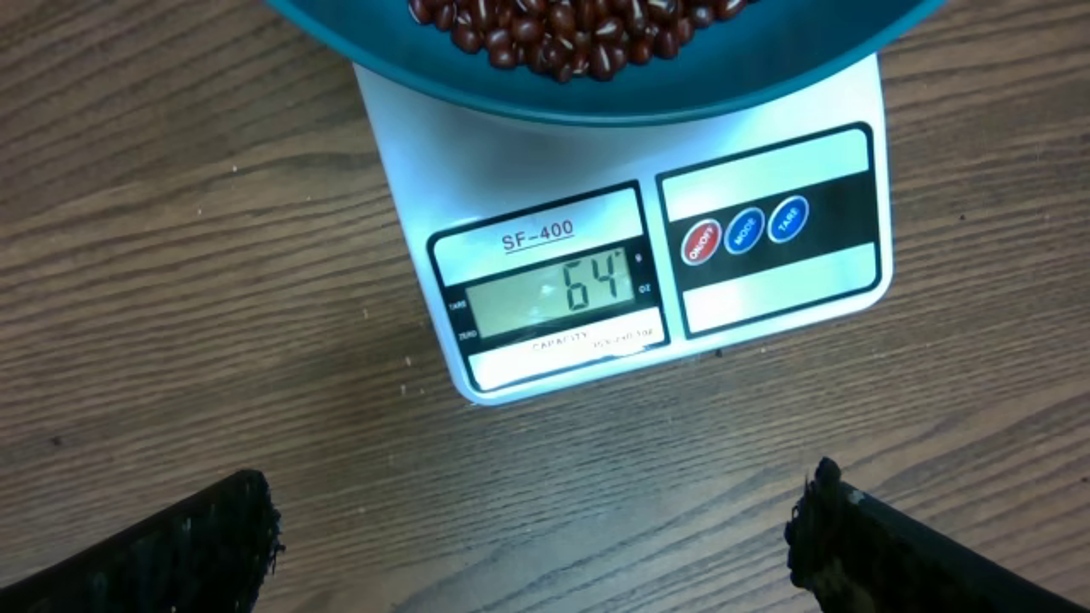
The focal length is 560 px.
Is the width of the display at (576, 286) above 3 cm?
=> no
